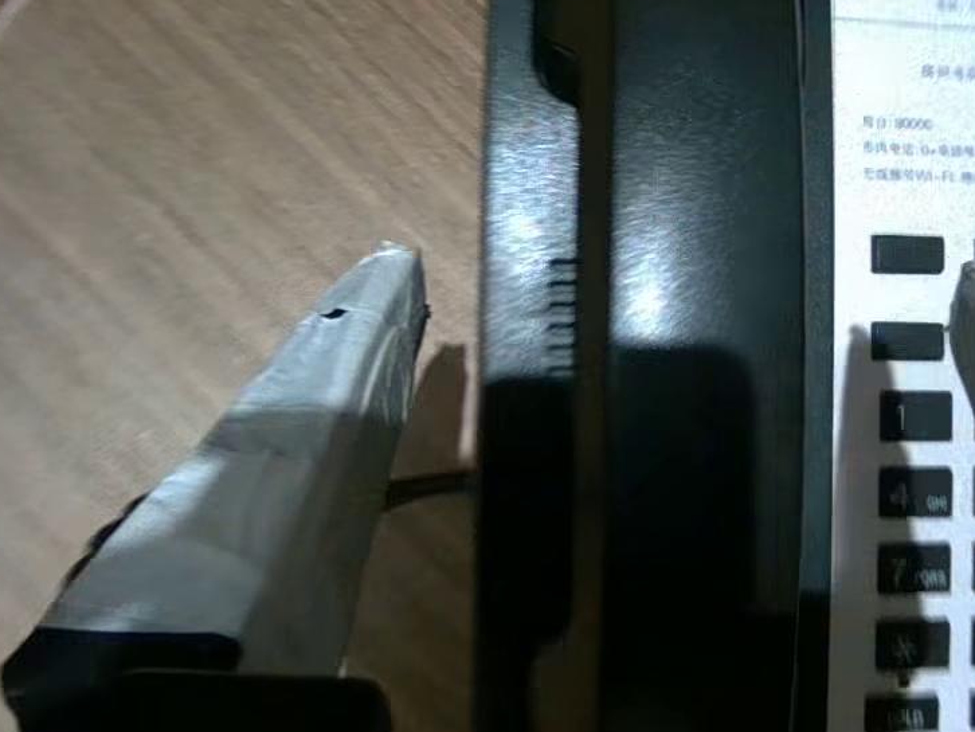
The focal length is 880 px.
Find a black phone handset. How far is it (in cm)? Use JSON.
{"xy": [685, 165], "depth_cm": 15.2}
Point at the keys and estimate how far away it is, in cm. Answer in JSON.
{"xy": [923, 493], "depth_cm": 18.7}
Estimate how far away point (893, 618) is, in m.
0.185
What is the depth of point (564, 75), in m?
0.183
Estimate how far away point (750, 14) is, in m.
0.158
